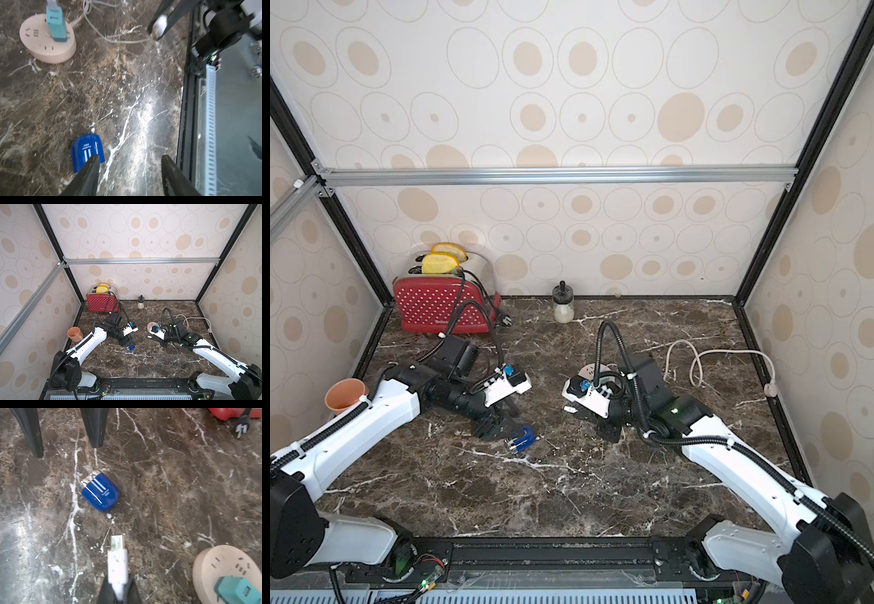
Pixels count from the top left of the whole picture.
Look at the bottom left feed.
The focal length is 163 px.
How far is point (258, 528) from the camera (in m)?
0.319
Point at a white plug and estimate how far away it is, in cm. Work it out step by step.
Position in the image: (117, 565)
Edges: (107, 568), (128, 567)
Apparent size = √((128 − 107)² + (568 − 567)²) = 21 px
Physical size ≈ 1.0 cm
Distance from the camera = focal length × physical size ÷ apparent size = 163 × 1.0 ÷ 21 = 7.8 cm
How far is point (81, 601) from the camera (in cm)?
24.0
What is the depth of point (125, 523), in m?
0.297
